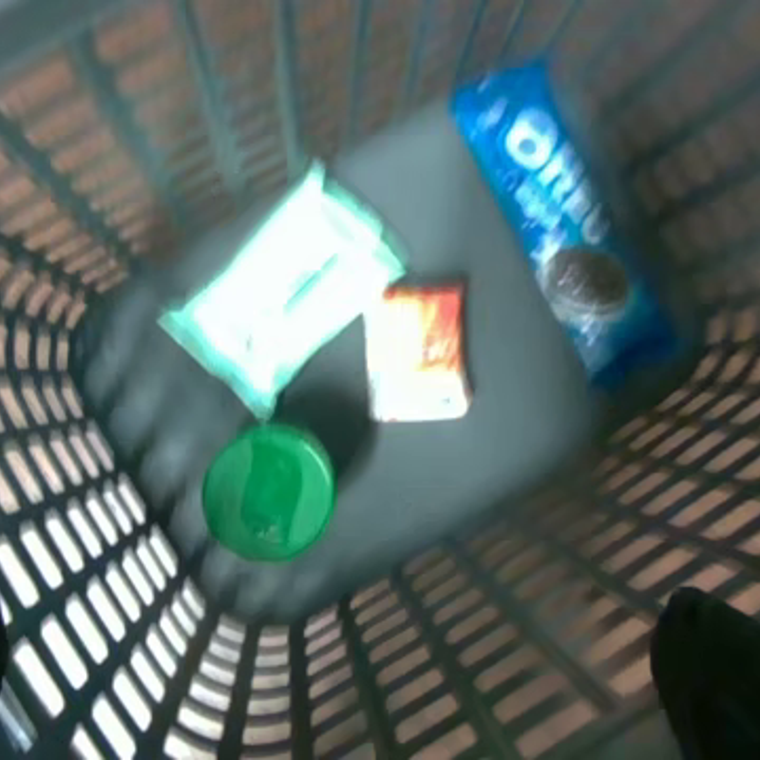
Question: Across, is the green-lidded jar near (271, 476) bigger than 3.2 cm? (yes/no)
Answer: Yes

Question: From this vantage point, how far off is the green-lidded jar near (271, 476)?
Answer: 33.2 cm

